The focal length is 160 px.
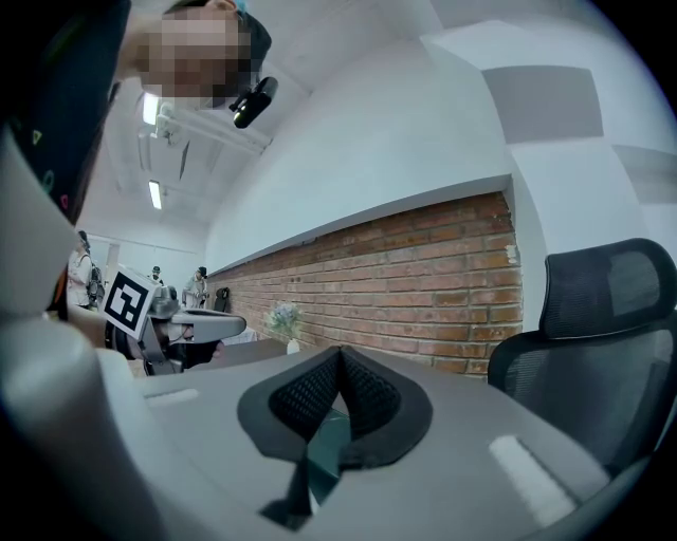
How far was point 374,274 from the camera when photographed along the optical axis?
0.652m

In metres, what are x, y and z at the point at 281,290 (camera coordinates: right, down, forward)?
(-0.414, 0.150, 1.065)

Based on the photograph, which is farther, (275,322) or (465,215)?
(275,322)

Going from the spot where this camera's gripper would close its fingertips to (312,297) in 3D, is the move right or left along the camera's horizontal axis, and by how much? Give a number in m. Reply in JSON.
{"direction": "left", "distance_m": 0.153}

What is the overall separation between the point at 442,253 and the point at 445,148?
0.352m

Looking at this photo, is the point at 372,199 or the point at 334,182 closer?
the point at 372,199

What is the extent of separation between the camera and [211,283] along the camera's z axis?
2.974 m

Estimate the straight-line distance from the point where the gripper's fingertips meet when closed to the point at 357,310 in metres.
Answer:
0.596

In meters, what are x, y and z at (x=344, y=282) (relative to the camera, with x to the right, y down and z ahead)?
(0.013, 0.066, 0.742)

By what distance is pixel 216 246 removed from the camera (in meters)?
2.347

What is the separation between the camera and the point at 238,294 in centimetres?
164.8

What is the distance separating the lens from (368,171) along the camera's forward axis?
1.843ft

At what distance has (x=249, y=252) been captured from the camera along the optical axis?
1.218 meters

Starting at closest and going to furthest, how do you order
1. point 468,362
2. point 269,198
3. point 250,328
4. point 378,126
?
point 468,362 → point 378,126 → point 269,198 → point 250,328

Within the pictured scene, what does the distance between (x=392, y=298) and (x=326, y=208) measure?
47.5cm

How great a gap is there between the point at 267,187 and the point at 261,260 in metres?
0.627

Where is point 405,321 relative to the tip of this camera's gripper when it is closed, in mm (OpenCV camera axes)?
(244, 144, 444)

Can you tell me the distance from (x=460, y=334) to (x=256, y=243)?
1.322m

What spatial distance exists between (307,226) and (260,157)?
1.519m

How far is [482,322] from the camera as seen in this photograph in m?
0.390

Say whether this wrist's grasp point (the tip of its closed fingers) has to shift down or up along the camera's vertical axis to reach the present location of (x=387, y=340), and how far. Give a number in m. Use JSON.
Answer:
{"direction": "down", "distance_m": 0.230}

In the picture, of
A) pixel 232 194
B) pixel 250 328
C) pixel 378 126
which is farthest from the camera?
pixel 232 194

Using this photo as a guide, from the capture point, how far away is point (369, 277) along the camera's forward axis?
665mm

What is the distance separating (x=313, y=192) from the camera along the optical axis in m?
0.756

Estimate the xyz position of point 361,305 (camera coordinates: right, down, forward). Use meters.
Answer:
(0.085, 0.162, 0.674)

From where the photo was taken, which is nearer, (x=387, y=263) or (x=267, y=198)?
(x=387, y=263)

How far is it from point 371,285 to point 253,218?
1196mm
